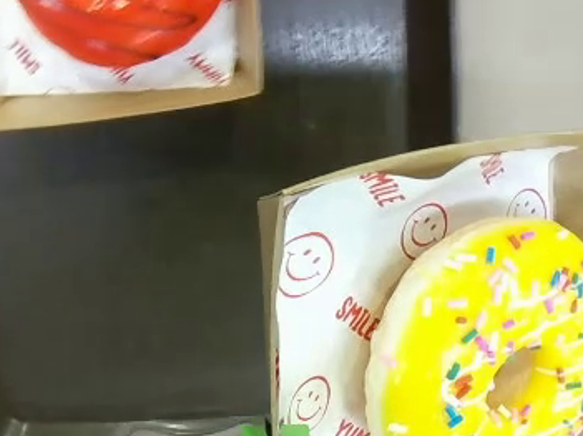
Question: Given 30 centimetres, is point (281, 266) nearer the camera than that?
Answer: yes

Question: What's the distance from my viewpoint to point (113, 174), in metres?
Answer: 0.289 metres

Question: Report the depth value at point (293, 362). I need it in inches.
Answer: 5.8 inches

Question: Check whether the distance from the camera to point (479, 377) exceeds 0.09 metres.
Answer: yes

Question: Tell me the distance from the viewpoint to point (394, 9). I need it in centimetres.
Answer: 27.3 centimetres

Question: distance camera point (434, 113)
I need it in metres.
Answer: 0.279 metres

